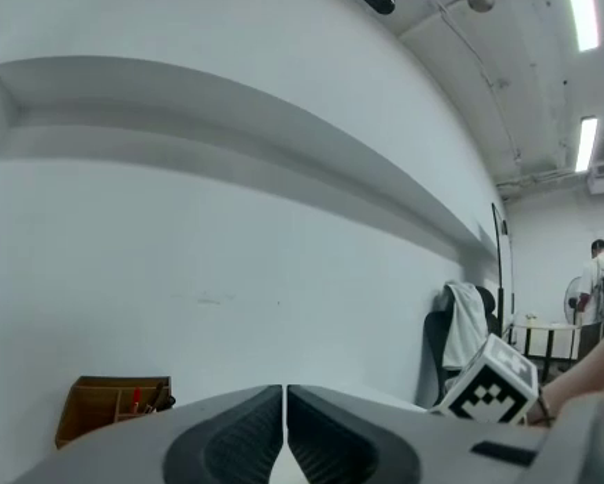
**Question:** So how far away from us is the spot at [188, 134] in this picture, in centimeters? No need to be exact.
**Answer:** 46 cm

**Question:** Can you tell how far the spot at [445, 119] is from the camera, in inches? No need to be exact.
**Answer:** 52 in

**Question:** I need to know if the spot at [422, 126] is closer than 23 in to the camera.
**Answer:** No

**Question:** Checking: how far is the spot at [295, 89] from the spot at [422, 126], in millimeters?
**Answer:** 778 mm

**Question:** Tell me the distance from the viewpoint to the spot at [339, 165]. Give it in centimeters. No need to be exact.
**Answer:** 67 cm

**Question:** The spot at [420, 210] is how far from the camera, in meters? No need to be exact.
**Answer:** 0.95 m

